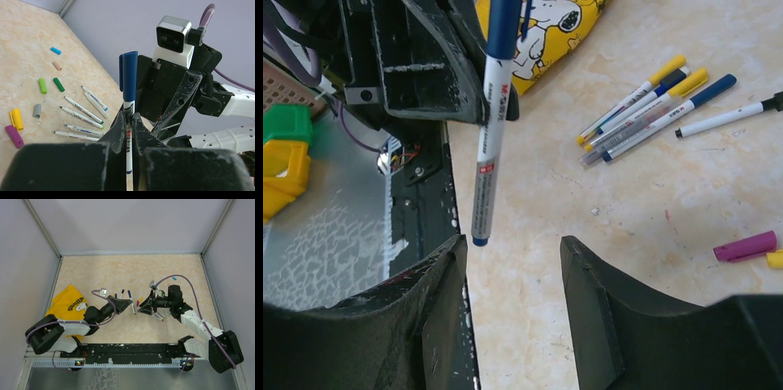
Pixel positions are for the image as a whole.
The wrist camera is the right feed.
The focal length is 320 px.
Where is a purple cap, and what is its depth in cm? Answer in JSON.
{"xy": [745, 245], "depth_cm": 23.7}
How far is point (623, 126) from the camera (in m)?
0.34
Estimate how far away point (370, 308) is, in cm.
6.9
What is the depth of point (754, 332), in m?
0.03
